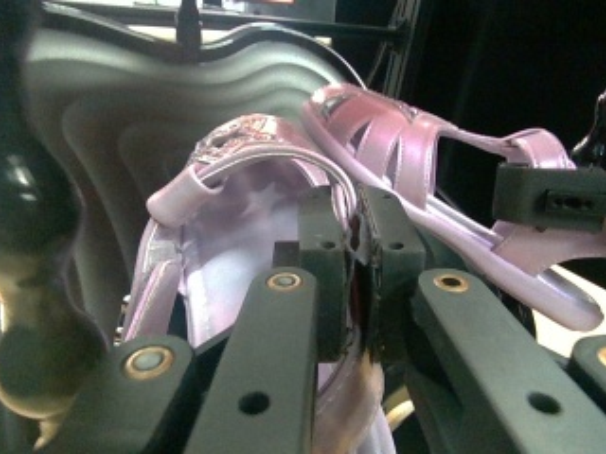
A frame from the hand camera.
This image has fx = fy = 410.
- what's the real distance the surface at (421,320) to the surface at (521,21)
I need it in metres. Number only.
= 1.370
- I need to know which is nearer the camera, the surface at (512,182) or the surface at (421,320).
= surface at (421,320)
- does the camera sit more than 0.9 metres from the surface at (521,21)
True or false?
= True.
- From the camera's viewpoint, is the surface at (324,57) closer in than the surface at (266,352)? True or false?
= False.
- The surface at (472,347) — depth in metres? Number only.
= 0.060
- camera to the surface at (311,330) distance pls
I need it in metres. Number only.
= 0.066
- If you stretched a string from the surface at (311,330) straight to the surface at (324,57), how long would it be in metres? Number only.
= 0.321
